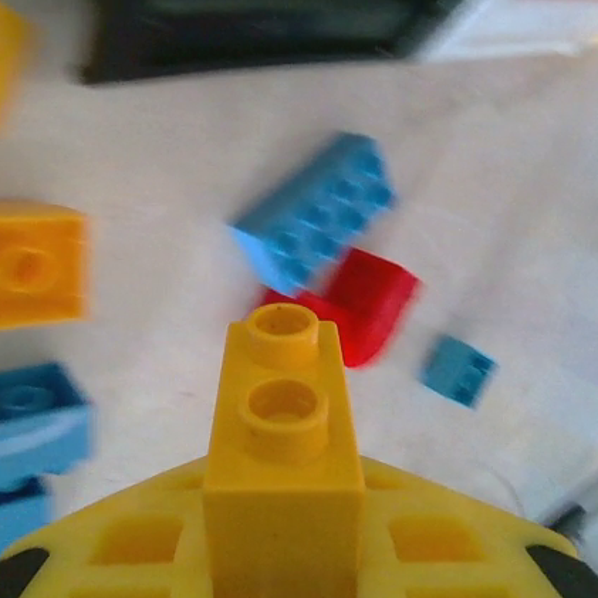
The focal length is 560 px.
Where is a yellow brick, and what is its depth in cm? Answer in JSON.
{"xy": [286, 443], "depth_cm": 5.4}
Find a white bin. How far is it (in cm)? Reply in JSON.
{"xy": [516, 20], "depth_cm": 20.9}
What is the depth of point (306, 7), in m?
0.15
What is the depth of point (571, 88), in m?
0.32
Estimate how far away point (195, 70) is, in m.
0.15
